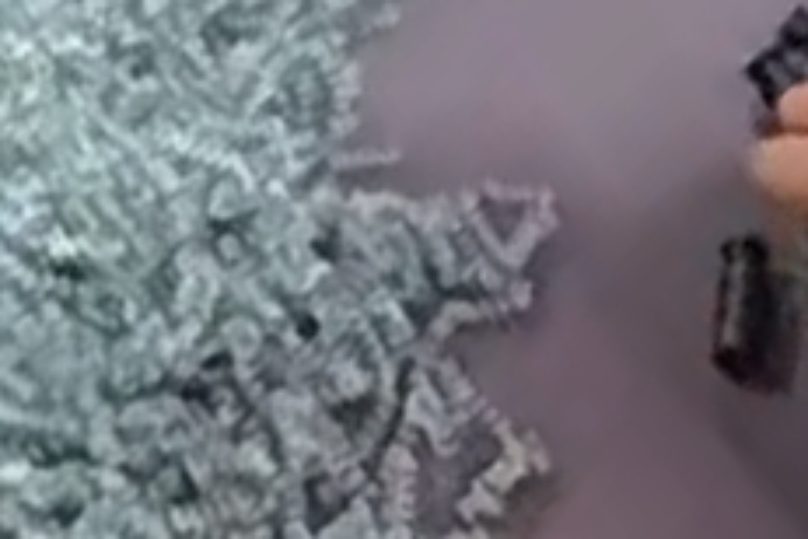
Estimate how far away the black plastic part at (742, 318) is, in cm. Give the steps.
Endpoints: (753, 234), (741, 386)
Actual size ≈ 2.6 cm
Size in the image = √((753 − 741)² + (386 − 234)²) = 152 px
Focal length ≈ 2440 px
Depth = focal length × actual size ÷ size in the image = 2440 × 2.6 ÷ 152 = 41.7 cm
